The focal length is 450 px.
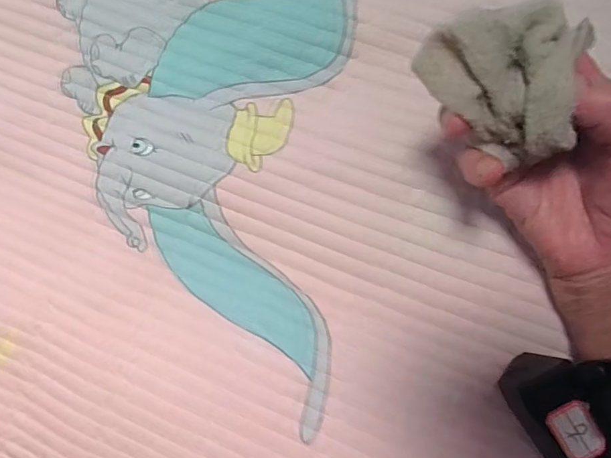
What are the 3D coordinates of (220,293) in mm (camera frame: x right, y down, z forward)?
(-54, 41, 290)

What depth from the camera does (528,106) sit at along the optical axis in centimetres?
17.7

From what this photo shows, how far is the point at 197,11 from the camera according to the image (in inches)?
11.72

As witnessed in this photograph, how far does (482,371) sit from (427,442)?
0.170 ft

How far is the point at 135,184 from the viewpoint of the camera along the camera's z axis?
1.001 feet

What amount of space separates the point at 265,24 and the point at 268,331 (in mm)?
194

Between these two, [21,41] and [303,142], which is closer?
[303,142]

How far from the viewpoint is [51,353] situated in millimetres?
298

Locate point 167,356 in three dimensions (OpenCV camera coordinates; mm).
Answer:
(-87, 80, 287)

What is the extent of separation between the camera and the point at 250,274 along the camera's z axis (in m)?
0.289

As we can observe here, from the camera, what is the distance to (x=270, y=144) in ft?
0.940

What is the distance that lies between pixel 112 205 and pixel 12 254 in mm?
76

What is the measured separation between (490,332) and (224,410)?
6.54 inches

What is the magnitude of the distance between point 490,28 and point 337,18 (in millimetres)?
133

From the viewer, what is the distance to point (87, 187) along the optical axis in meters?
0.313

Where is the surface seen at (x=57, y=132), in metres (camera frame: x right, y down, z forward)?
(-0.173, -0.068, 0.319)

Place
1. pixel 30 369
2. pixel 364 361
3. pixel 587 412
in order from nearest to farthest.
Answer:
pixel 587 412
pixel 364 361
pixel 30 369

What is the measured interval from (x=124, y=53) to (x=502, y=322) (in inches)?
11.67

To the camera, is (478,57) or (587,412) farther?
(587,412)

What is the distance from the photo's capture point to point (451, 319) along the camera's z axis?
27.0cm

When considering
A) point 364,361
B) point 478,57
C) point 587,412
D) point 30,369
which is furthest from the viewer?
point 30,369

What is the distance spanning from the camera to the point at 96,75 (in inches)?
12.22

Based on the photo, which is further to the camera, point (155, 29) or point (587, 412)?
point (155, 29)
